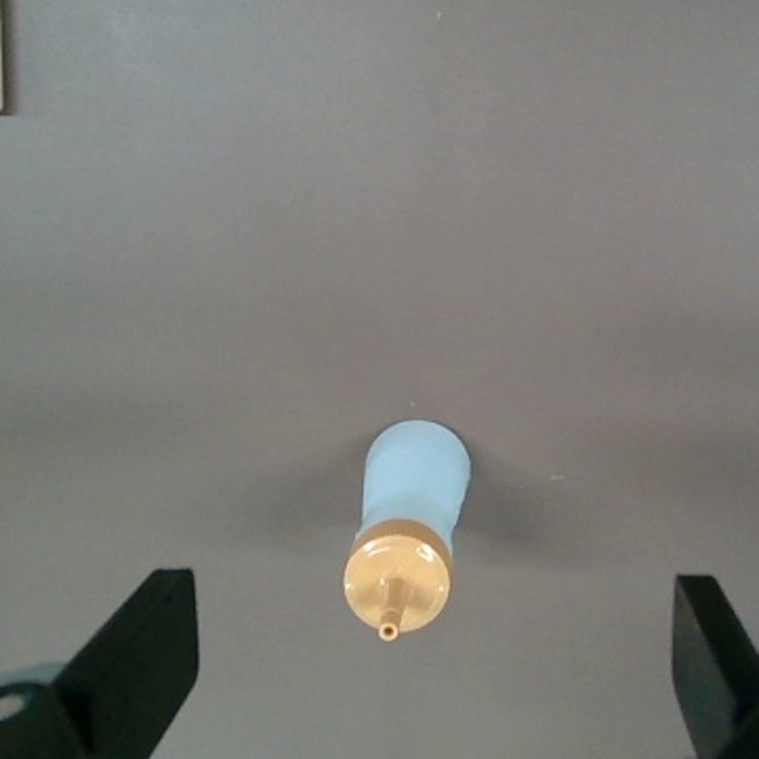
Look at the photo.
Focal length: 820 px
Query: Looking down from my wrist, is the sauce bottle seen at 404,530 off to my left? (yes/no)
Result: yes
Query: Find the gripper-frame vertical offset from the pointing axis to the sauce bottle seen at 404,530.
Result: 0.085 metres down
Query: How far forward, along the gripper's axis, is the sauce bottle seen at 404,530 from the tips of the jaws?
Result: 0.234 metres
